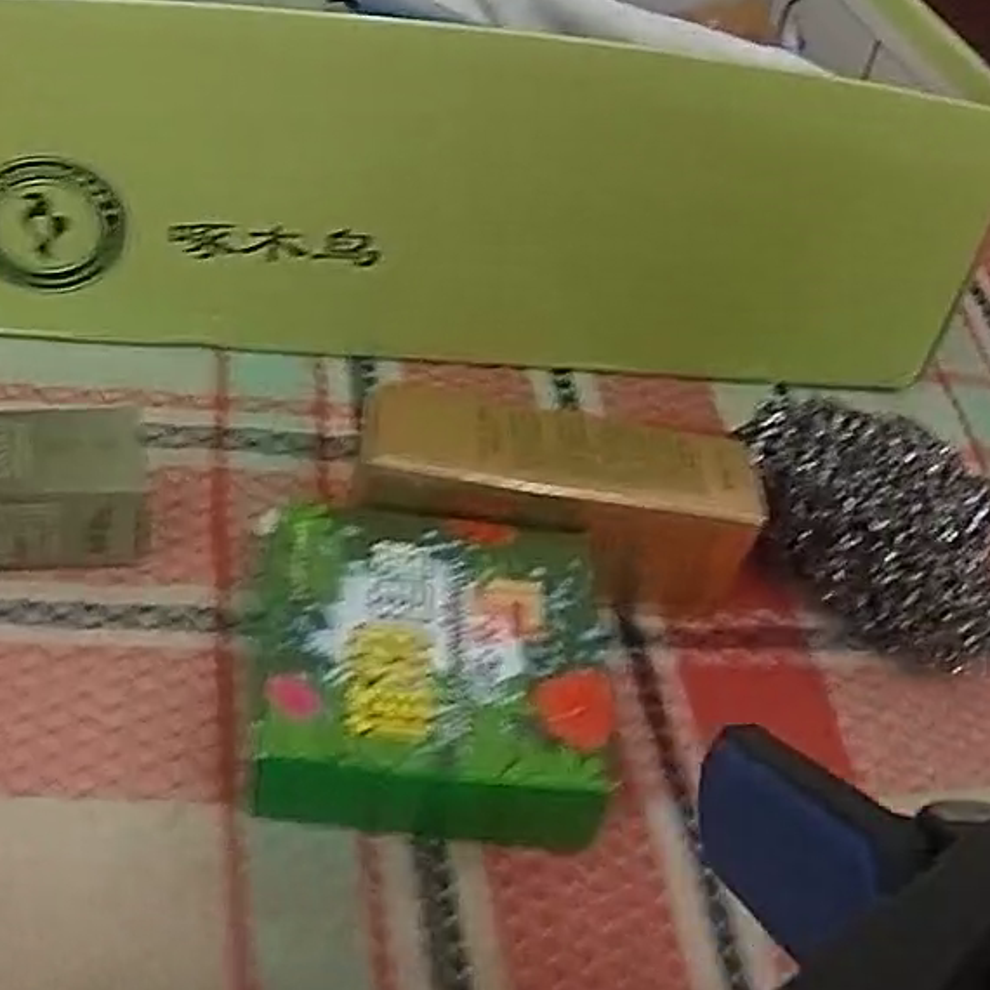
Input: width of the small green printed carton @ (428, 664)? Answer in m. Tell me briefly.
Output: 0.062 m wide.
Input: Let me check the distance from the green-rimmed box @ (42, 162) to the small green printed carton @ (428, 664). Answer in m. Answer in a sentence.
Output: That's roughly 0.132 m.
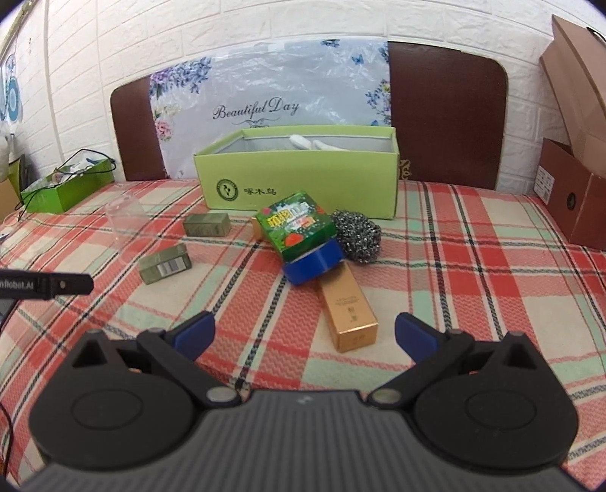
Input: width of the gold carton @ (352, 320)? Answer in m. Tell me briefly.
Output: 0.033 m wide.
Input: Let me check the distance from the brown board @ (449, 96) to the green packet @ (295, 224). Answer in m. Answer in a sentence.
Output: That's roughly 0.346 m.
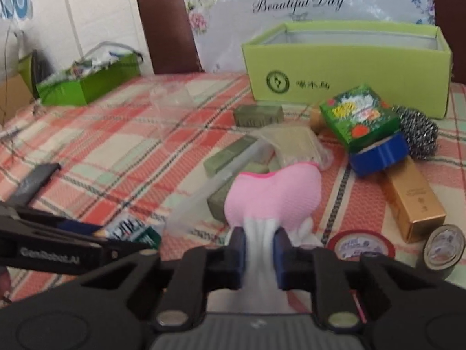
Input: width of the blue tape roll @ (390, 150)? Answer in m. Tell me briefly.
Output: 0.023 m wide.
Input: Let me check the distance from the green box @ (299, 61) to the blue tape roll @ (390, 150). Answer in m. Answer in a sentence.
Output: That's roughly 0.191 m.
